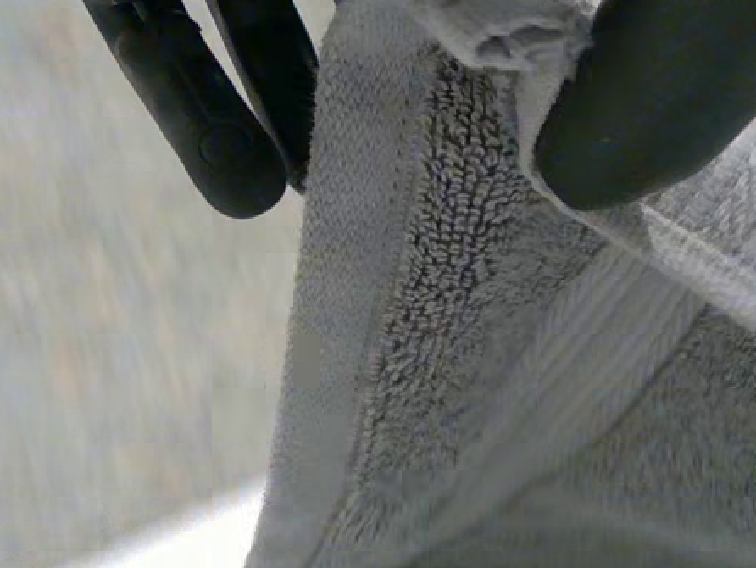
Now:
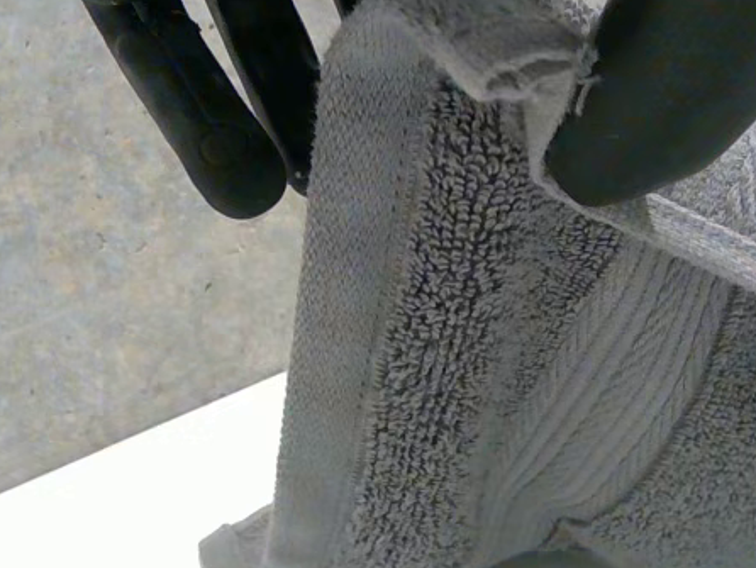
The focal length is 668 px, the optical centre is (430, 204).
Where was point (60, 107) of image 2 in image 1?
[69, 197]
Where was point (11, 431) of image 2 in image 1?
[0, 542]
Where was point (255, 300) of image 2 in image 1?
[264, 396]
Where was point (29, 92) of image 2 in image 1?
[39, 182]
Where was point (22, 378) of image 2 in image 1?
[16, 483]
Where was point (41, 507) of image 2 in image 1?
out of view
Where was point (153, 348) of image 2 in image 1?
[156, 448]
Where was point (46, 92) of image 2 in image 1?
[56, 182]
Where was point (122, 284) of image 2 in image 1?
[126, 380]
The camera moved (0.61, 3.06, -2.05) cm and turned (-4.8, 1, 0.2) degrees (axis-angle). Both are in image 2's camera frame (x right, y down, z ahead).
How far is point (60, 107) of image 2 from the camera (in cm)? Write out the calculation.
Match in image 1: (69, 197)
Lens distortion: small
Without the rotation = (69, 197) rotated by (4.8, -1, -0.2) degrees = (52, 142)
Shift in y = 142 - 107 = 35 px
Pixels from centre = 142 - 204 = -62 px
Depth = (focal length · move down - pixels from centre · move ahead) / shift = (668 · 3.06 - (-62) · (-2.05)) / 35 = (2044.08 - 127.1) / 35 = 1916.98 / 35 = 54.8 cm
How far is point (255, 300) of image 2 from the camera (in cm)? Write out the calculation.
Match in image 1: (264, 396)
Lens distortion: small
Without the rotation = (264, 396) rotated by (4.8, -1, -0.2) degrees = (256, 338)
Shift in y = 338 - 300 = 38 px
Pixels from centre = 338 - 204 = 134 px
Depth = (focal length · move down - pixels from centre · move ahead) / shift = (668 · 3.06 - 134 · (-2.05)) / 38 = (2044.08 - (-274.7)) / 38 = 2318.78 / 38 = 61.0 cm
